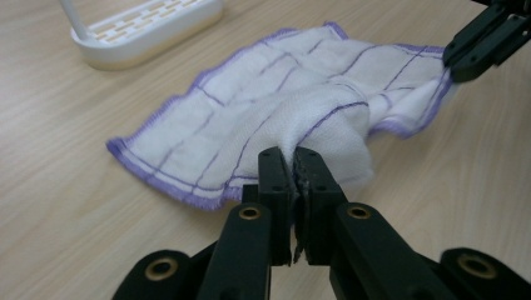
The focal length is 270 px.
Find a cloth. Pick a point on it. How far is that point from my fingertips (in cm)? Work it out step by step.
Where the fingertips would meet: at (288, 168), depth ≈ 11.4 cm
Cloth: at (206, 136), depth ≈ 20.6 cm
Ahead = object depth - fingertip depth = 20.6 - 11.4 = 9.2 cm
Right of the fingertips ≈ -5.5 cm
Down from the fingertips ≈ -1.8 cm
Straight-line distance = √(ahead² + right² + down²) = √(9.2² + (-5.5)² + (-1.8)²) = 10.9 cm
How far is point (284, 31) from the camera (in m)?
0.297
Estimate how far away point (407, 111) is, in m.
0.182
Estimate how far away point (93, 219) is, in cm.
16.9
